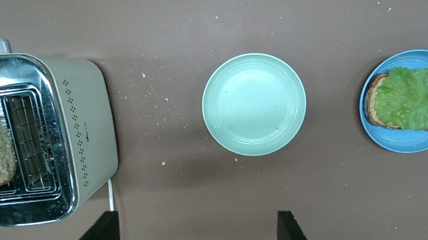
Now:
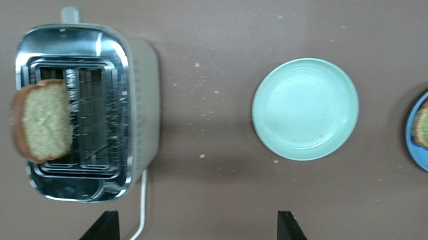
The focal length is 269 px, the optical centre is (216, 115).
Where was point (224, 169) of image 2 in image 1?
[187, 174]
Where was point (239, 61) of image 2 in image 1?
[184, 66]
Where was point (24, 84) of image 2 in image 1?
out of view
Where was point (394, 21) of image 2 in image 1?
[330, 5]
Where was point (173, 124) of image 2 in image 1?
[130, 136]
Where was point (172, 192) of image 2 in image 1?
[141, 203]
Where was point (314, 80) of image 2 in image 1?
[259, 74]
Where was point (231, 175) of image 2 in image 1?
[195, 178]
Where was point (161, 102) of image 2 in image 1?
[115, 117]
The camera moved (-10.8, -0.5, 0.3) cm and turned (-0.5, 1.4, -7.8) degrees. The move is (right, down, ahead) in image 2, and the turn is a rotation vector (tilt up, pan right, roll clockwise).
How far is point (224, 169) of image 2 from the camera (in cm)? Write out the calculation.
Match in image 1: (187, 174)
Lens distortion: small
With the camera's turn undone = (187, 174) rotated by (0.5, -1.4, 7.8) degrees = (173, 167)
Disparity in x = 173 - 224 = -51 px
Pixels from centre = 173 - 216 = -43 px
Depth = (focal length * move right - pixels from centre * move ahead) / disparity = (269 * (-10.8) - (-43) * 0.3) / (-51) = (-2905.2 - (-12.9)) / (-51) = -2892.3 / (-51) = 56.7 cm
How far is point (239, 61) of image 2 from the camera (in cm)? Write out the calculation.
Match in image 1: (184, 66)
Lens distortion: small
With the camera's turn undone = (184, 66) rotated by (0.5, -1.4, 7.8) degrees = (184, 59)
Disparity in x = 184 - 239 = -55 px
Pixels from centre = 184 - 216 = -32 px
Depth = (focal length * move right - pixels from centre * move ahead) / disparity = (269 * (-10.8) - (-32) * 0.3) / (-55) = (-2905.2 - (-9.6)) / (-55) = -2895.6 / (-55) = 52.6 cm
